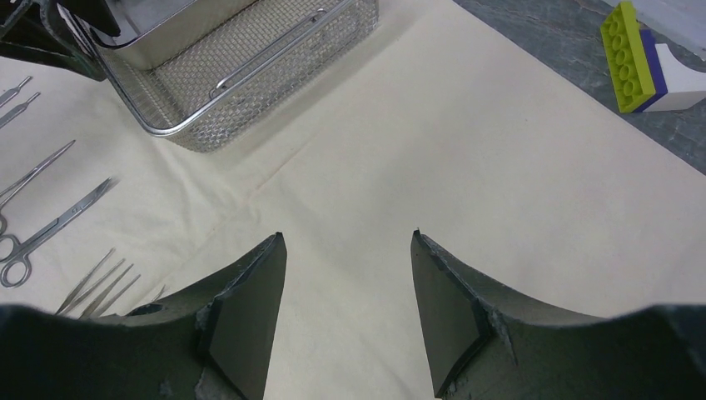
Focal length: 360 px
(1) Determine if the end effector, advanced 20 centimetres along its pointing direction, would still be short of the scissors at (22, 249). (yes/no)
Solution: No
(2) am i left of the scissors at (22, 249)
(yes/no)
Solution: No
